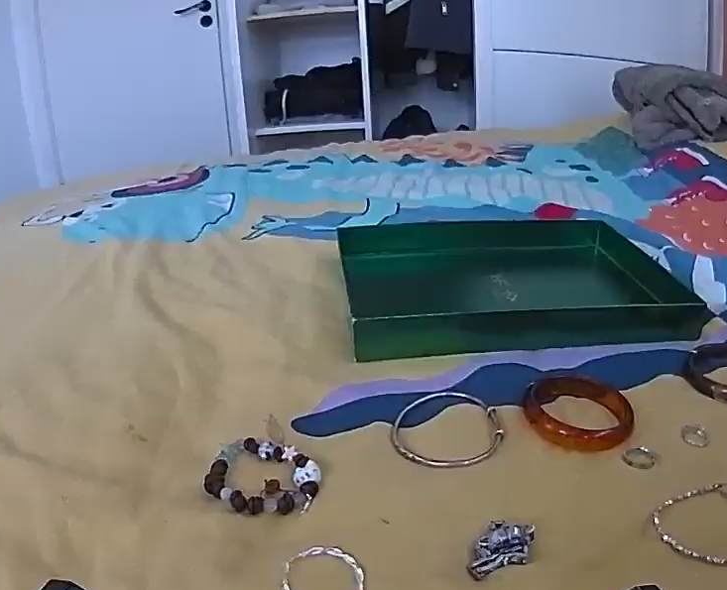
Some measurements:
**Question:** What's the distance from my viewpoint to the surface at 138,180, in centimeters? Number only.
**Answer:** 120.1

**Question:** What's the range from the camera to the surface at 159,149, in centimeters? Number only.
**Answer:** 243.2

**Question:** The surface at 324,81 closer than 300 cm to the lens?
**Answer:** Yes.

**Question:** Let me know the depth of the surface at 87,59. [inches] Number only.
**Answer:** 90.2

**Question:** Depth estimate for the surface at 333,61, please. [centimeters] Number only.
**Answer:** 218.8

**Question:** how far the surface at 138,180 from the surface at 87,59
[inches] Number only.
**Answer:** 59.6

